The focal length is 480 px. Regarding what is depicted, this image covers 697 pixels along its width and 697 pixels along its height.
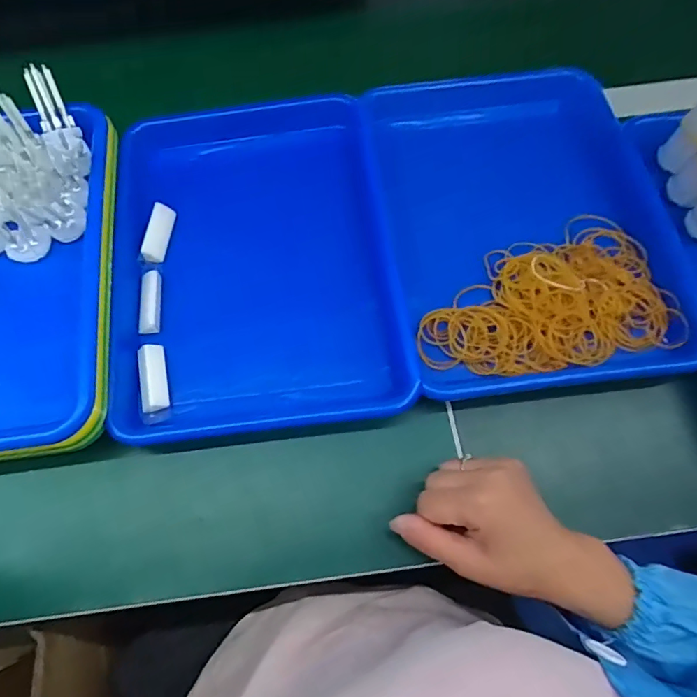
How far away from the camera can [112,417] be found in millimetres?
360

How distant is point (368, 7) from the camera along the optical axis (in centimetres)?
77.7

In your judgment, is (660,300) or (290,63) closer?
(660,300)

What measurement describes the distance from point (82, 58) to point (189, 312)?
654 millimetres

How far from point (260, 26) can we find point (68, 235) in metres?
0.605

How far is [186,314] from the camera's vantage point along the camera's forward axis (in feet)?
1.393

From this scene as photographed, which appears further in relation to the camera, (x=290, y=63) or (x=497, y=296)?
(x=290, y=63)

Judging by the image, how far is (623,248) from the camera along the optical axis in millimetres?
458

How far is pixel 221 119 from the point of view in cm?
49.5

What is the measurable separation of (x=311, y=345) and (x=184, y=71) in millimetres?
698

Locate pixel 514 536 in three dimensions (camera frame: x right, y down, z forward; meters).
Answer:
(0.105, 0.120, 0.315)

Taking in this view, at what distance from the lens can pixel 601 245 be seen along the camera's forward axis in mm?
457

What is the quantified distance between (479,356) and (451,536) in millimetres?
150

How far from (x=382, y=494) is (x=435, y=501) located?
6.6 cm

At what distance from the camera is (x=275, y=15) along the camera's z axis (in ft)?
2.617

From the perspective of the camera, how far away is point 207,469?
0.392 meters

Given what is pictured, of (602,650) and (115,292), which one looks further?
(115,292)

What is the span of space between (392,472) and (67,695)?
326mm

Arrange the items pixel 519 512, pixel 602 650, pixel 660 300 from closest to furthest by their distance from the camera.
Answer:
pixel 602 650
pixel 519 512
pixel 660 300

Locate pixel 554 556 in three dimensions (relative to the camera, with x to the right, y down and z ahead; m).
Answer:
(0.133, 0.136, 0.324)

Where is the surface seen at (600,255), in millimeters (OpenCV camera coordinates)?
(228, -85, 453)

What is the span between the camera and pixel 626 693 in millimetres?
236

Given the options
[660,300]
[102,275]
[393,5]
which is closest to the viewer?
[102,275]
